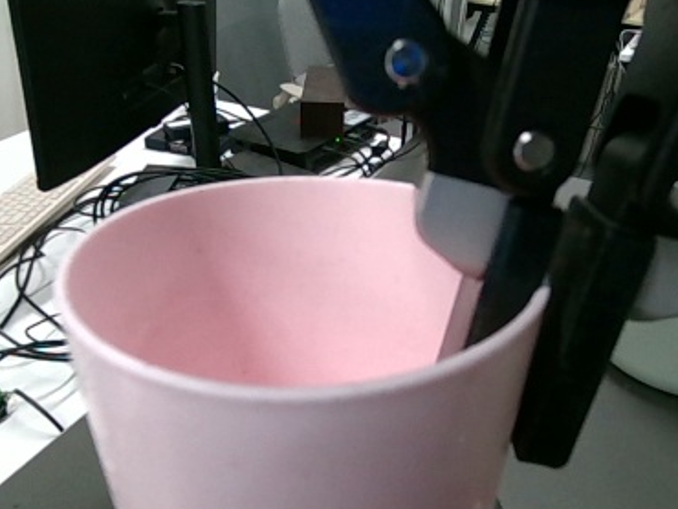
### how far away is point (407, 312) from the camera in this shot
140 mm

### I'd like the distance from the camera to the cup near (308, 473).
81 mm

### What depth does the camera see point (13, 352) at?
850 mm

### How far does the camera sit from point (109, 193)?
1112 mm

